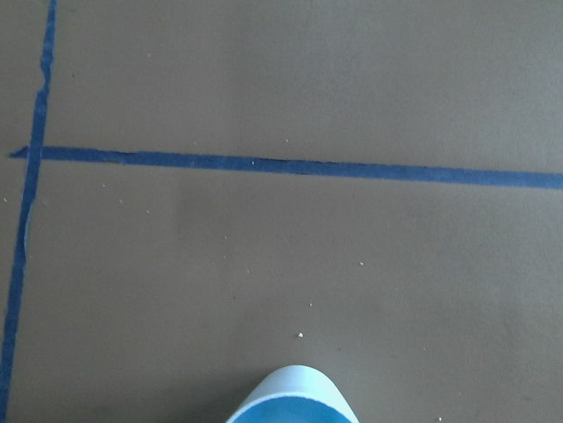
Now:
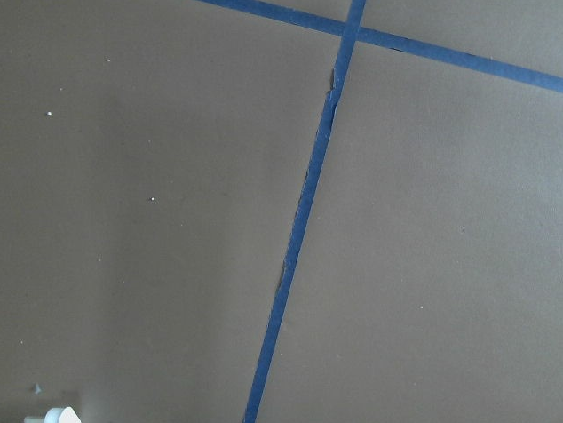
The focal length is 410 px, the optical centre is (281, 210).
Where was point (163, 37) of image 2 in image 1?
[420, 227]
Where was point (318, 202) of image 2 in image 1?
out of view
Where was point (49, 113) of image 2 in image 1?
[300, 335]
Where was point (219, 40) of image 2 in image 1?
[484, 219]
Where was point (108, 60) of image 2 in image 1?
[361, 263]
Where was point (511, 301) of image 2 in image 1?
out of view
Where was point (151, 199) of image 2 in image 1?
[438, 420]
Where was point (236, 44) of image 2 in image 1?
[505, 220]
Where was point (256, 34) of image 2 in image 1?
[525, 205]
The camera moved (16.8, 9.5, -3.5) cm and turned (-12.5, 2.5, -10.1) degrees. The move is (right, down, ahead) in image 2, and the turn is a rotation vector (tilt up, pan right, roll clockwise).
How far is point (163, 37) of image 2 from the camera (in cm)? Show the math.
Same point in image 1: (420, 227)
Lens distortion: small
Corrected for the turn = (420, 227) rotated by (12.5, -2.5, 10.1) degrees = (404, 160)
Shift in x = 404 - 163 = 241 px
Pixels from centre = 404 - 281 = 123 px
Depth = (focal length * move right - pixels from centre * move ahead) / shift = (410 * 16.8 - 123 * (-3.5)) / 241 = (6888 - (-430.5)) / 241 = 7318.5 / 241 = 30.4 cm
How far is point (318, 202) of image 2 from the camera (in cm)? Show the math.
Same point in image 1: out of view, so can't triangulate
Estimated depth: about 31.7 cm
